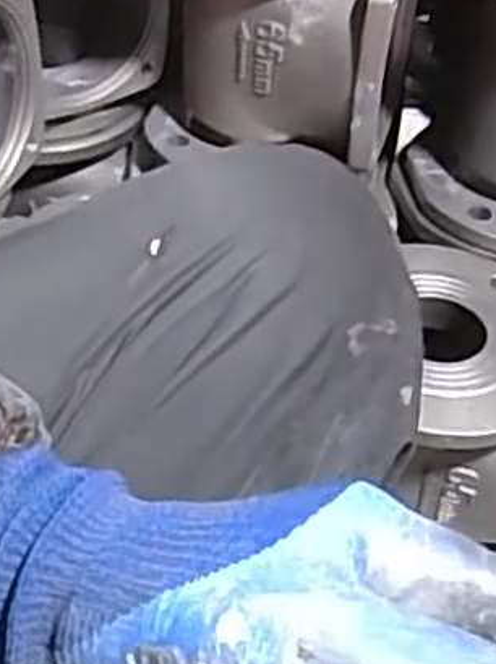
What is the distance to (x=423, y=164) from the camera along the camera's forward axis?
0.808m

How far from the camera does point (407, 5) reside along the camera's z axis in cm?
74.8

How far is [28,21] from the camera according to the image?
0.697 m

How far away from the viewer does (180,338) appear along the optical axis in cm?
31.7

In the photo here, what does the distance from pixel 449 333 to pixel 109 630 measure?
52.7cm

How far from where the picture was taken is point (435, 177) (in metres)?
0.796

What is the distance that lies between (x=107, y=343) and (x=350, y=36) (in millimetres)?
434

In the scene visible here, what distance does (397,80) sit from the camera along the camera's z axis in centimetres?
79.3

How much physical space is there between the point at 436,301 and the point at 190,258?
432 mm

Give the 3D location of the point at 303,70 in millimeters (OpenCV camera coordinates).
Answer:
(39, -179, 732)

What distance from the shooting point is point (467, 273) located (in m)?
0.744

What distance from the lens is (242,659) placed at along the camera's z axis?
0.217 m

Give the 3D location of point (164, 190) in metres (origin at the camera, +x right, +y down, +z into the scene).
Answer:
(-0.026, -0.045, 0.343)

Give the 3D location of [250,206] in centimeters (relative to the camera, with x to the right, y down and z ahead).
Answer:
(0.1, -3.9, 33.3)

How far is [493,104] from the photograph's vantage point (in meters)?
0.732
